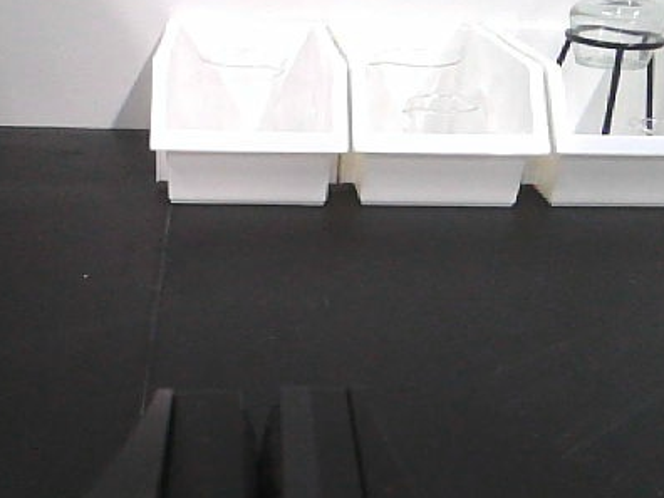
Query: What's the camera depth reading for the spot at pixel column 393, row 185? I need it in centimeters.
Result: 68.5 cm.
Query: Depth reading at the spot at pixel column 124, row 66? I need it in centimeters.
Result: 81.8 cm.
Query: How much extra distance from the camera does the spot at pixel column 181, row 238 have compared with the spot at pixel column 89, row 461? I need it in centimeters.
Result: 23.0 cm.
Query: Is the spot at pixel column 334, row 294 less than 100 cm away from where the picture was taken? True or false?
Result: True.
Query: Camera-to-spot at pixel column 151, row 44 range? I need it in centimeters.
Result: 81.2 cm.
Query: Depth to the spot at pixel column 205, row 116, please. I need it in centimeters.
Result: 72.6 cm.
